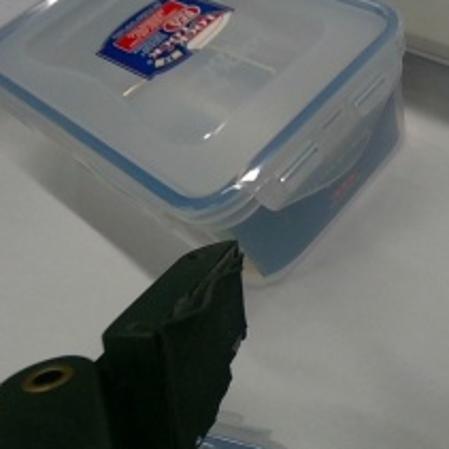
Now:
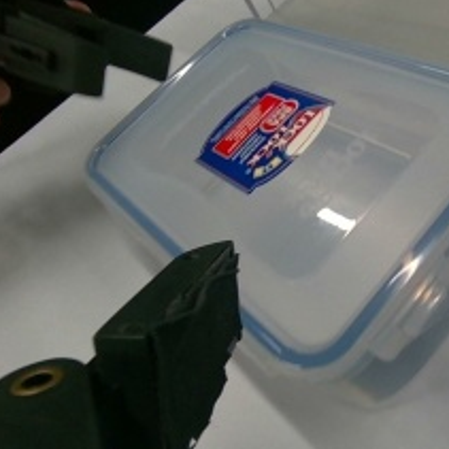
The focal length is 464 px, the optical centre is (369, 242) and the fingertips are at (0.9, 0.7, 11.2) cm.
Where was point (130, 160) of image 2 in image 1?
[23, 55]
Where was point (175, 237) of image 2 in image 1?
[73, 117]
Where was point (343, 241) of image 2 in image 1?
[231, 118]
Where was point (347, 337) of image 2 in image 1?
[234, 187]
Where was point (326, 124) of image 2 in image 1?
[225, 27]
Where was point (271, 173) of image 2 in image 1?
[171, 63]
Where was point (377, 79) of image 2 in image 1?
out of view
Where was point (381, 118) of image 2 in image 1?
[274, 24]
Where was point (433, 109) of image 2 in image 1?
[318, 18]
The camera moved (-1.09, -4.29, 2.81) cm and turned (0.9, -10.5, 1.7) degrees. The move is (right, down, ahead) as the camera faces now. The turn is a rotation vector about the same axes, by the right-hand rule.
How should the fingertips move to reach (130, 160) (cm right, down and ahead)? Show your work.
In image 1: (23, 55)
Lens distortion: small
Without the rotation = (23, 55) rotated by (-0.9, 10.5, -1.7) degrees = (138, 91)
Shift in y = 91 - 160 = -69 px
Pixels from centre = 91 - 242 = -151 px
Depth = (focal length * move down - pixels from centre * move ahead) / shift = (464 * (-4.29) - (-151) * 2.81) / (-69) = (-1990.56 - (-424.31)) / (-69) = -1566.25 / (-69) = 22.7 cm
Right of the camera = (x - centre x) * depth / focal length = (130 - 369) * 22.7 / 464 = -11.7 cm
Down from the camera = (y - centre y) * depth / focal length = (160 - 242) * 22.7 / 464 = -4.0 cm
Offset = (right, down, depth) - fingertips = (-11.7, -4.0, 22.7) - (0.9, 0.7, 11.2) = (-12.6, -4.7, 11.5) cm
Would closing now pinch that exact spot? no
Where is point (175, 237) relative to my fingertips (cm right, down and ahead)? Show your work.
In image 1: (73, 117)
Lens distortion: small
Without the rotation = (73, 117) rotated by (-0.9, 10.5, -1.7) degrees = (179, 143)
Shift in y = 143 - 237 = -94 px
Pixels from centre = 143 - 242 = -99 px
Depth = (focal length * move down - pixels from centre * move ahead) / shift = (464 * (-4.29) - (-99) * 2.81) / (-94) = (-1990.56 - (-278.19)) / (-94) = -1712.37 / (-94) = 18.2 cm
Right of the camera = (x - centre x) * depth / focal length = (175 - 369) * 18.2 / 464 = -7.6 cm
Down from the camera = (y - centre y) * depth / focal length = (237 - 242) * 18.2 / 464 = -0.2 cm
Offset = (right, down, depth) - fingertips = (-7.6, -0.2, 18.2) - (0.9, 0.7, 11.2) = (-8.5, -0.9, 7.0) cm
Would closing now pinch that exact spot? no
